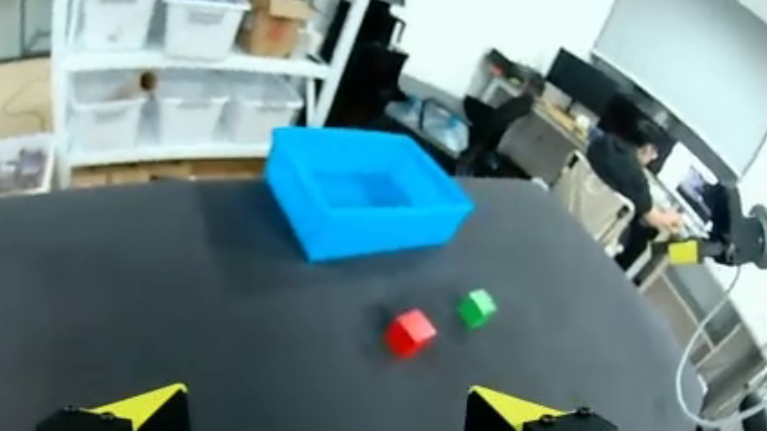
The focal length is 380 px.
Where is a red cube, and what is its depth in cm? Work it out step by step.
Pixel: (409, 332)
Opposite edges: (389, 347), (426, 319)
Size in the image = sqrt((426 - 389)**2 + (347 - 319)**2) = 46 px
Physical size ~ 4.5 cm
Depth = focal length * physical size / size in the image = 380 * 4.5 / 46 = 37.2 cm
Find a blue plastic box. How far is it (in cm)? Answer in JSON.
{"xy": [357, 192], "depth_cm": 53.1}
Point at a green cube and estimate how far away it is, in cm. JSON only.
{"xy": [478, 306], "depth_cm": 39.9}
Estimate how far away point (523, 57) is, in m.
2.41
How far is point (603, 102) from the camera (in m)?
2.32
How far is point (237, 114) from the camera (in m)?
1.49
